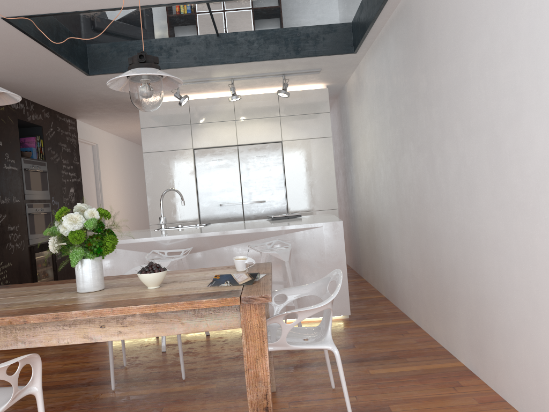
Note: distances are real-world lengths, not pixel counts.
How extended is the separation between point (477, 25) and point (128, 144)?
814 cm

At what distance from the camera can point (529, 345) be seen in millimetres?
2124

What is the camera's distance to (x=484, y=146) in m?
2.40

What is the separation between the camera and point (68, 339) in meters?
1.97

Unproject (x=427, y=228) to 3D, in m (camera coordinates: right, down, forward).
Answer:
(1.09, 0.16, 3.40)

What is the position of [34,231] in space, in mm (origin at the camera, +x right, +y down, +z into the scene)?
(-2731, 290, 5413)

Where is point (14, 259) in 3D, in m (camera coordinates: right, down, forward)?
(-2.71, 0.56, 4.95)

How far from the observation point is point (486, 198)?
242 cm

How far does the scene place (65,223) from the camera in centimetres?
227

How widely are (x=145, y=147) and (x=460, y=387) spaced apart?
182 inches

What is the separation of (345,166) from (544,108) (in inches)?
194

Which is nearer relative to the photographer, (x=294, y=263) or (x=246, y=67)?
(x=294, y=263)

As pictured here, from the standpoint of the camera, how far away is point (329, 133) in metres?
6.00

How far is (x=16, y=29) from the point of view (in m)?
3.48

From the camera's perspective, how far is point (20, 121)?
17.8ft

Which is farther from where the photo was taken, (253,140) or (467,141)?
(253,140)

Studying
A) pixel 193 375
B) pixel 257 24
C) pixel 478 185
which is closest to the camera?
pixel 478 185

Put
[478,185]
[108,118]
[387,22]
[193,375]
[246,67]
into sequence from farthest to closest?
[108,118] > [246,67] > [387,22] > [193,375] > [478,185]

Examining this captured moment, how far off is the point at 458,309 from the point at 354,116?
3336mm

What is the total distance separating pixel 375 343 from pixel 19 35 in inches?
138

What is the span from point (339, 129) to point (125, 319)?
5492mm

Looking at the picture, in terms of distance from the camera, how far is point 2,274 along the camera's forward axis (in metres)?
4.72
